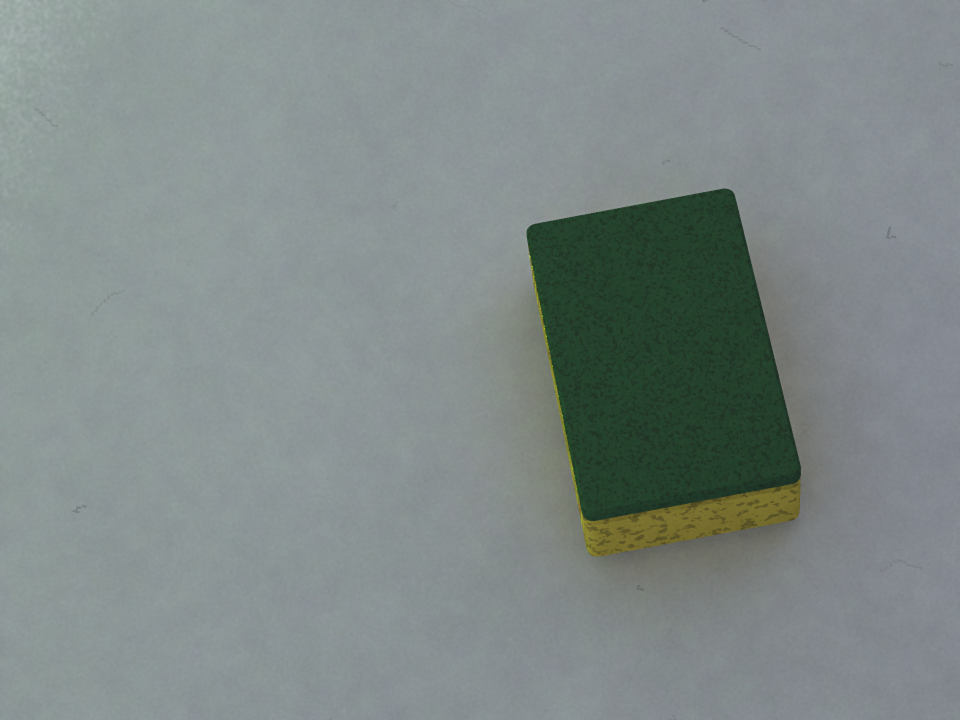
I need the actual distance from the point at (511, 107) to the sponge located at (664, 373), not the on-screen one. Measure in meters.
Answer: Looks like 0.130 m.
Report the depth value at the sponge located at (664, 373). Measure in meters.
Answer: Approximately 0.845 m.
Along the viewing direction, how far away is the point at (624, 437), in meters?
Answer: Close to 0.837 m.
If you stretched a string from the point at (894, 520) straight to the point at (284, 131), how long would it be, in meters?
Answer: Somewhere around 0.240 m.
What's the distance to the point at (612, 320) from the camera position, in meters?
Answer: The depth is 0.855 m.
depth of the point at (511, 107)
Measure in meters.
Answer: Around 0.932 m.
